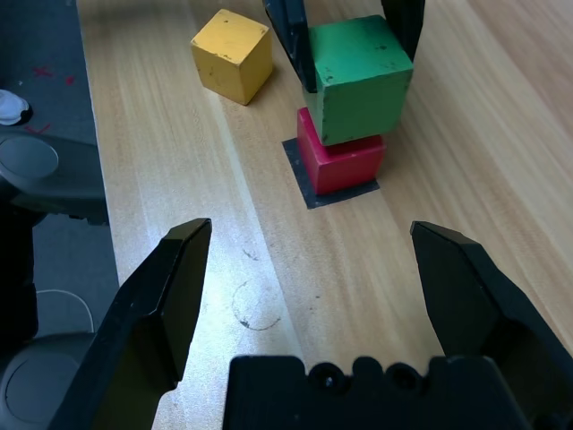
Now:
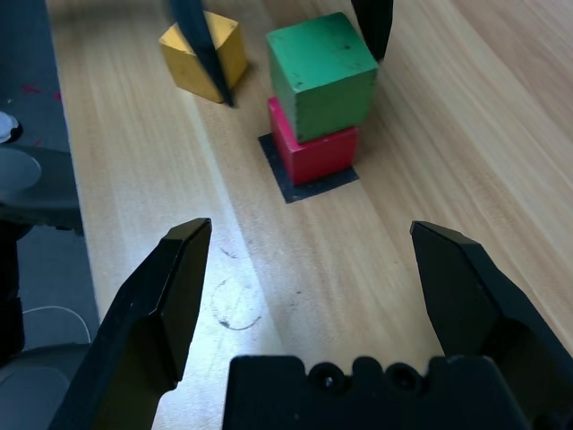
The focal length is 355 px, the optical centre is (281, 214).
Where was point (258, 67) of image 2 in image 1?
[284, 72]
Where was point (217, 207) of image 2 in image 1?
[240, 209]
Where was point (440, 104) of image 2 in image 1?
[461, 118]
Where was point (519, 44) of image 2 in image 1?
[543, 62]
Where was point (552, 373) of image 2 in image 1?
on the gripper
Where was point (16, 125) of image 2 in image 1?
[26, 108]
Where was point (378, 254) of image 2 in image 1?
[396, 264]
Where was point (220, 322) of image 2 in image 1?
[241, 321]
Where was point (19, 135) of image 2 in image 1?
[29, 118]
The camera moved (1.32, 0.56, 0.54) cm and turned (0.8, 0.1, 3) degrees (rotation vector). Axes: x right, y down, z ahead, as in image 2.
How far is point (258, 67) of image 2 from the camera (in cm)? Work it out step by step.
Match in image 1: (284, 72)
Lens distortion: small
Without the rotation = (284, 72) rotated by (-0.8, -0.1, -3) degrees = (276, 78)
Parallax in x = 276 - 258 = 18 px
Pixels from centre = 276 - 281 = -5 px
Depth = (focal length * move right - pixels from centre * move ahead) / parallax = (355 * 1.32 - (-5) * 0.54) / 18 = (468.6 - (-2.7)) / 18 = 471.3 / 18 = 26.2 cm
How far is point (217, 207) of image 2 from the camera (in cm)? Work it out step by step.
Match in image 1: (240, 209)
Lens distortion: small
Without the rotation = (240, 209) rotated by (-0.8, -0.1, -3) degrees = (239, 216)
Parallax in x = 239 - 217 = 22 px
Pixels from centre = 239 - 281 = -42 px
Depth = (focal length * move right - pixels from centre * move ahead) / parallax = (355 * 1.32 - (-42) * 0.54) / 22 = (468.6 - (-22.68)) / 22 = 491.28 / 22 = 22.3 cm
